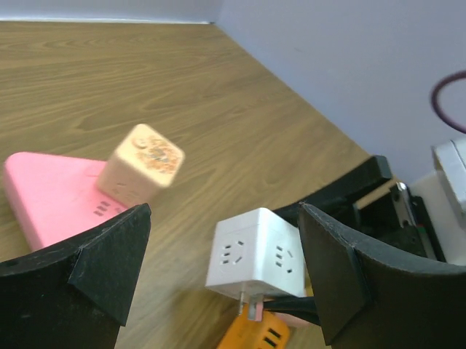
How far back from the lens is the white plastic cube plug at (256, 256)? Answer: 205 mm
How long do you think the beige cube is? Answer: 75 mm
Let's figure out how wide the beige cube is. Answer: 53 mm
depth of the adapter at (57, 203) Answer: 243 mm
